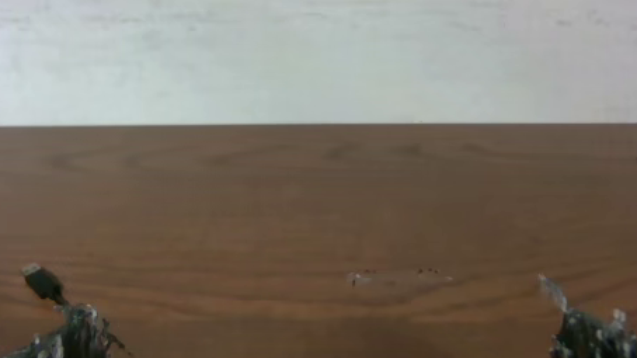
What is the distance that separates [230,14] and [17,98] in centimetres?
31.8

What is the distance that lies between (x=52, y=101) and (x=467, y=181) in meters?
0.544

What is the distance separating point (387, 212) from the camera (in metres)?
0.438

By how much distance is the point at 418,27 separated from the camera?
1.840 feet

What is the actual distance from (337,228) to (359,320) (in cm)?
11.3

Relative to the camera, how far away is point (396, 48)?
57.3 cm

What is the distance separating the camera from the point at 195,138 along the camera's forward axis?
23.25 inches

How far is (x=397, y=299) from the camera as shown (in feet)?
1.111

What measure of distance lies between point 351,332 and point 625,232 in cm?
27.7

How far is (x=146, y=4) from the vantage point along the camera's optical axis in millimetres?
554

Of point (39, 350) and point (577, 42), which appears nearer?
point (39, 350)

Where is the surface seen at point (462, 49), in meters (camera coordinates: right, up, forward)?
(0.180, 0.161, 0.572)

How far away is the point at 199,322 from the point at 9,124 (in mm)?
496

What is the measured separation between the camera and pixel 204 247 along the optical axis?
0.395 metres

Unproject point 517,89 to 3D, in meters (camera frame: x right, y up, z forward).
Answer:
(0.259, 0.117, 0.595)

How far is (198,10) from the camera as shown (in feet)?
1.822

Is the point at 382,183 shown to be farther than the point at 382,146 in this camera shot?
No

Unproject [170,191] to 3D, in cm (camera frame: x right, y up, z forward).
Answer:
(-15.5, -1.4, 47.6)

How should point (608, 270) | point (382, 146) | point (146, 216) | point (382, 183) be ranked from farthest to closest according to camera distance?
1. point (382, 146)
2. point (382, 183)
3. point (146, 216)
4. point (608, 270)

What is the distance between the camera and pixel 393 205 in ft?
1.478

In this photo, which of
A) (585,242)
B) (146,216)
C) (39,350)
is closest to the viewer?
(39,350)

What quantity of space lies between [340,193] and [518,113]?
30.0 cm

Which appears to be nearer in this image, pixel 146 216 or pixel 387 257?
pixel 387 257
